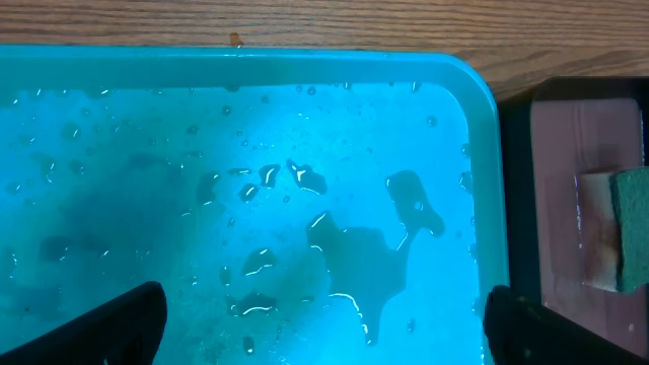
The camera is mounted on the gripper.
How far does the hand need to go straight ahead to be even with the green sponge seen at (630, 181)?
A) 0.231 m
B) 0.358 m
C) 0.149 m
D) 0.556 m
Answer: C) 0.149 m
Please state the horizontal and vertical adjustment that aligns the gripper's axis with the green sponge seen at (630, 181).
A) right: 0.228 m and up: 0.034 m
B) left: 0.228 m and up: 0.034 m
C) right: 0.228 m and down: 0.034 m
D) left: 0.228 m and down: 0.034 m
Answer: C) right: 0.228 m and down: 0.034 m
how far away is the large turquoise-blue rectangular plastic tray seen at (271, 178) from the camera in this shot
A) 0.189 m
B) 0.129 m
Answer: A) 0.189 m
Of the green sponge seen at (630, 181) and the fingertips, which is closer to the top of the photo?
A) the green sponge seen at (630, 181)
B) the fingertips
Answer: A) the green sponge seen at (630, 181)
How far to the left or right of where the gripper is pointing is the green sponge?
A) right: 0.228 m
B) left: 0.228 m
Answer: A) right: 0.228 m
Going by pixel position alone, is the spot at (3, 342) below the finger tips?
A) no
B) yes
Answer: B) yes
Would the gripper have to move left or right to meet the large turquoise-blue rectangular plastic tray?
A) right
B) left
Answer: B) left
